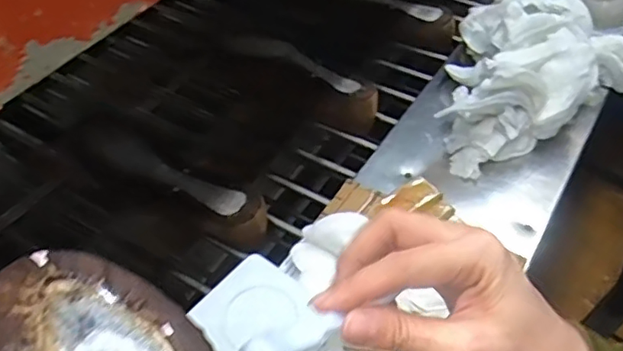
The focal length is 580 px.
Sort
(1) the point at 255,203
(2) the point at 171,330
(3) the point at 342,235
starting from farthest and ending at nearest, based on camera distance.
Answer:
(1) the point at 255,203
(3) the point at 342,235
(2) the point at 171,330

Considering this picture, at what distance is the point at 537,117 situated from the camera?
29.42 inches

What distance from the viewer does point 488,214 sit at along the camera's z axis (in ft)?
2.340

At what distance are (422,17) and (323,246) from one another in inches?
21.53

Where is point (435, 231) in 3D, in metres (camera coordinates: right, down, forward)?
(0.060, 0.027, 0.280)

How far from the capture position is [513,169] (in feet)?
2.564

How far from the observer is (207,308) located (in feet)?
1.613

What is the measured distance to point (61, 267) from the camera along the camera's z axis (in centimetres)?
29.3

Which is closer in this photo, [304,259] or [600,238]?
[304,259]

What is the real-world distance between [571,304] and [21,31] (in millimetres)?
1612

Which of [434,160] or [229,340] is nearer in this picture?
[229,340]

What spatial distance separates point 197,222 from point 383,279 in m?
0.507

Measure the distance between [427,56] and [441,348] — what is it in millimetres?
849

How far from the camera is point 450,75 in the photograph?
34.53 inches

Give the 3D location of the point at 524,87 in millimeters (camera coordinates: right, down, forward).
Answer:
(263, -109, 713)

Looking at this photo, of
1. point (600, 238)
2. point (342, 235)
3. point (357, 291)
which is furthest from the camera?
point (600, 238)

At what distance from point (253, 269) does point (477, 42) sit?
0.530 m

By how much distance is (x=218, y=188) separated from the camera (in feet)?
2.391

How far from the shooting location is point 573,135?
84.3 centimetres

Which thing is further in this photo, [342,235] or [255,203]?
[255,203]

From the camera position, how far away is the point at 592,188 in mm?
1735

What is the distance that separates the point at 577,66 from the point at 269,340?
670mm

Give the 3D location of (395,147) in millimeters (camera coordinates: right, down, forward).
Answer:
(117, -39, 805)
